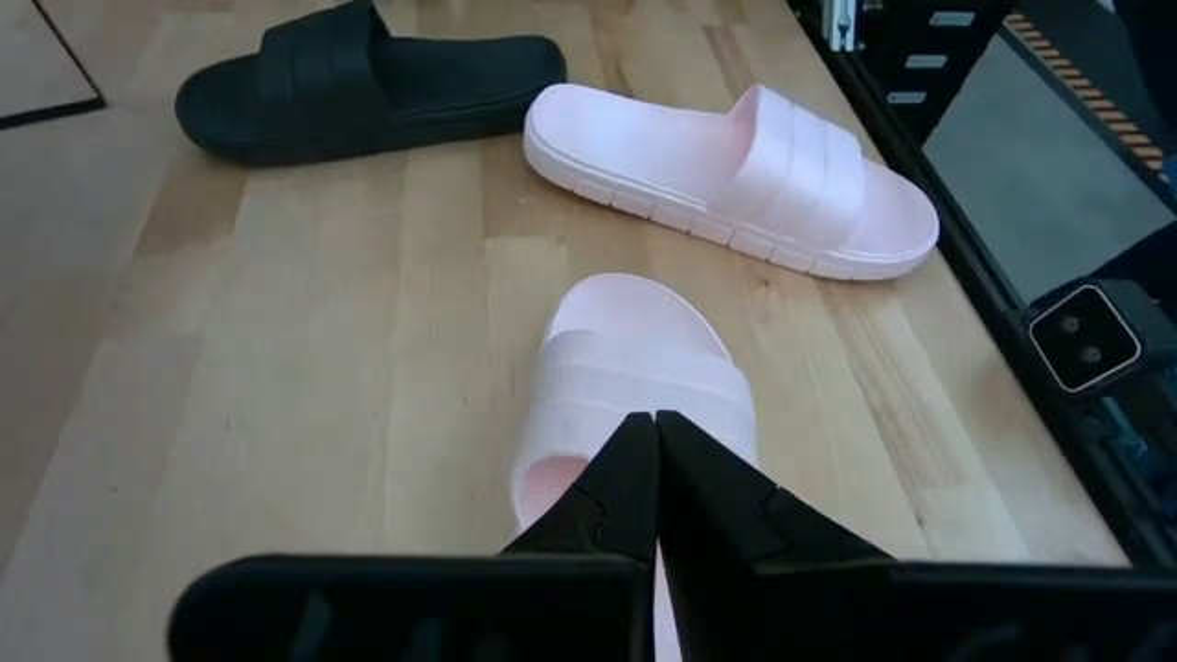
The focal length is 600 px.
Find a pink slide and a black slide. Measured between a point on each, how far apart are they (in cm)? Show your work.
Pink slide: pixel (754, 177), depth ≈ 31.7 cm
Black slide: pixel (344, 91), depth ≈ 34.0 cm
Difference across the image ≈ 23.5 cm
Depth difference = 34.0 − 31.7 = 2.3 cm
Distance = √(difference across the image² + depth difference²) = √(23.5² + 2.3²) = 23.6 cm
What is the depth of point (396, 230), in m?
0.34
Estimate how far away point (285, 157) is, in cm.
35.8
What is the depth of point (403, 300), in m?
0.32
